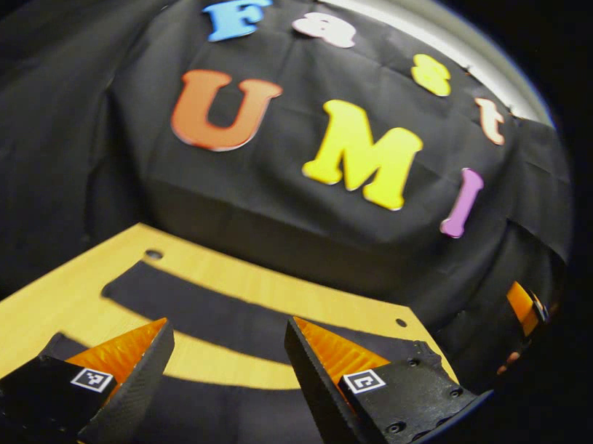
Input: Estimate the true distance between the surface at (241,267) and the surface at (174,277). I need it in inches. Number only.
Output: 9
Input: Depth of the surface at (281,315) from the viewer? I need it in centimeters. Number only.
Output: 49
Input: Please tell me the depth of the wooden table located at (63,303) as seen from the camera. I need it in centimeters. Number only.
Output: 21
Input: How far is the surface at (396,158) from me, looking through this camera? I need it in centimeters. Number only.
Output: 60
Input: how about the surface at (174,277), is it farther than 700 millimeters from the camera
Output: no
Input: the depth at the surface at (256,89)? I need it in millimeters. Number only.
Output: 531
